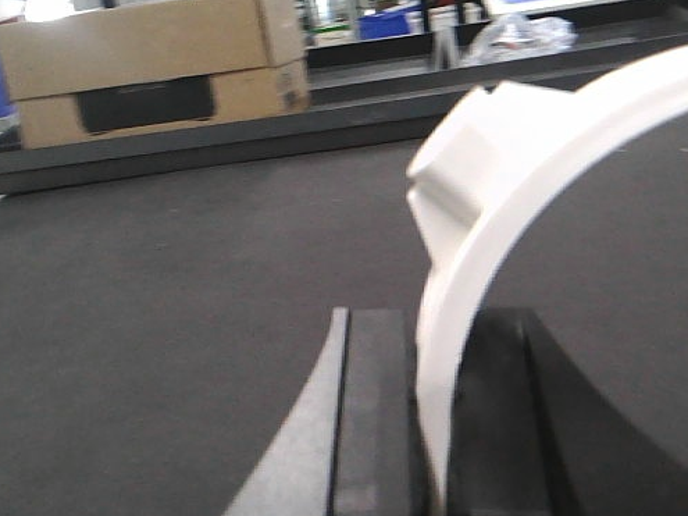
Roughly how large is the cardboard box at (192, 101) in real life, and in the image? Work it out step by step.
True span ≈ 47.9 cm
Edges: (21, 126), (307, 85)
Span in pixels = √((307 − 21)² + (126 − 85)²) = 289 px
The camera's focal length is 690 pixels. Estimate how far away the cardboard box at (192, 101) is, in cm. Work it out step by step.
Distance from the camera = focal length × true span / span in pixels = 690 × 47.9 / 289 = 114.4 cm
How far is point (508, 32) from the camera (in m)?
1.80
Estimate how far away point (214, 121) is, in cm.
117.5
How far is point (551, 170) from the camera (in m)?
0.09
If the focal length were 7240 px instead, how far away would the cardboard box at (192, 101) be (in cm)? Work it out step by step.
Distance from the camera = focal length × true span / span in pixels = 7240 × 47.9 / 289 = 1200.0 cm
